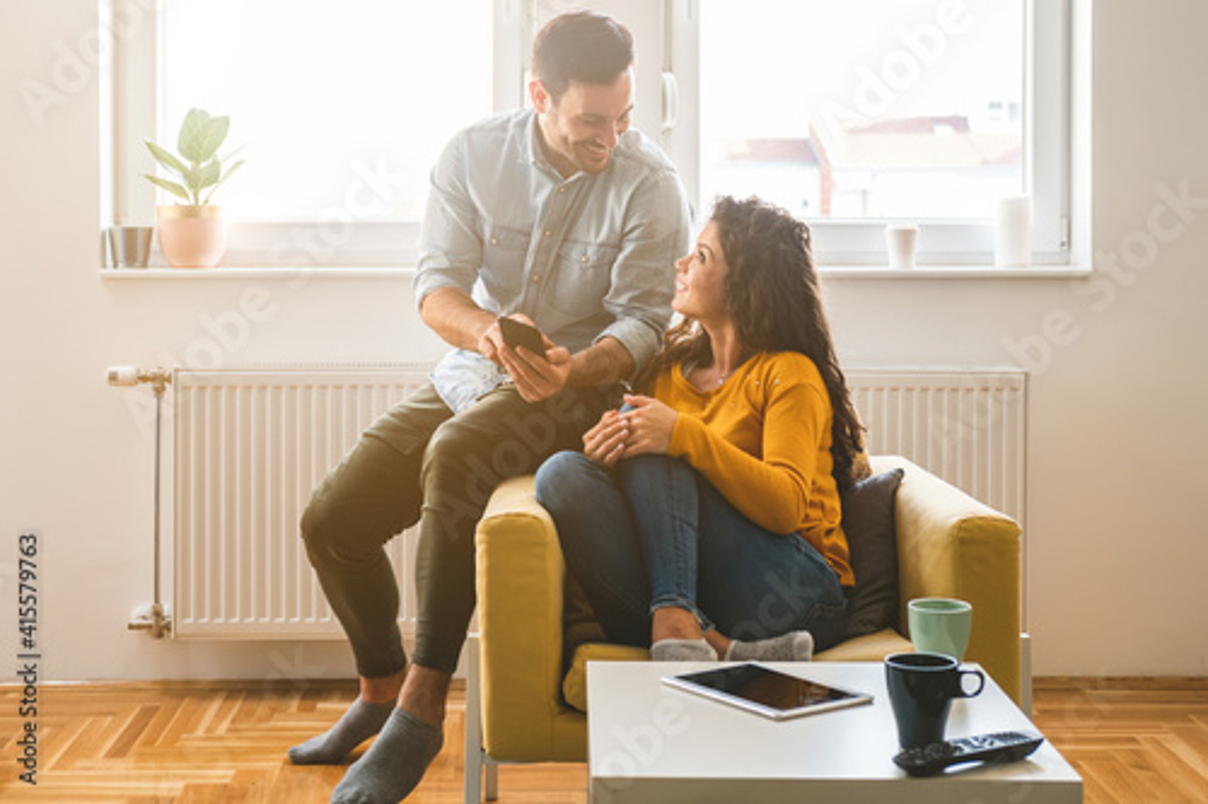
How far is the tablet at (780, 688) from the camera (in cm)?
156.7
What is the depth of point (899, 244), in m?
3.164
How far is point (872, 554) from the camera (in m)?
2.230
